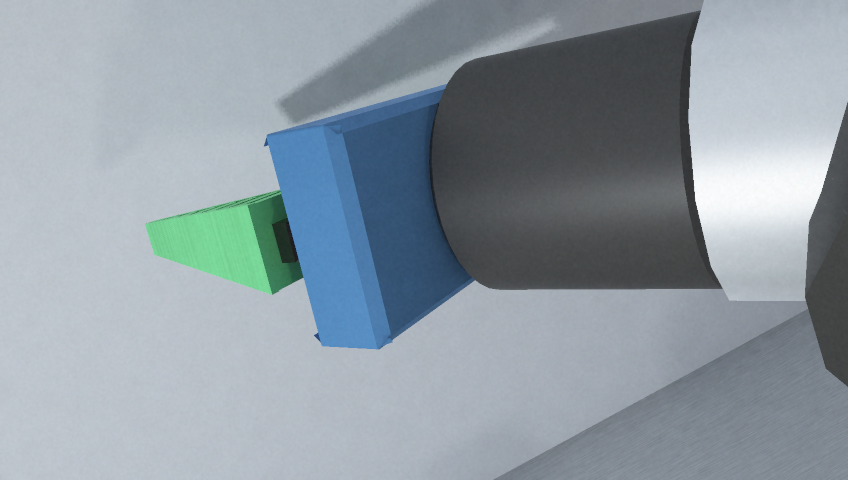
Which one is closer to the lens, point x=390, y=267 or point x=13, y=48, in this image?
Answer: Point x=390, y=267
distance camera point x=248, y=77
Answer: Around 30.5cm
the depth at point x=638, y=336?
Answer: Around 51.3cm
Could you estimate how far point x=798, y=278 is from the camera?
Answer: Around 16.2cm
Relative to the camera, is point x=410, y=295 nearer than point x=306, y=430?
Answer: Yes
What's the length of the vector from point x=638, y=336 to point x=798, y=278?
Answer: Around 36.1cm
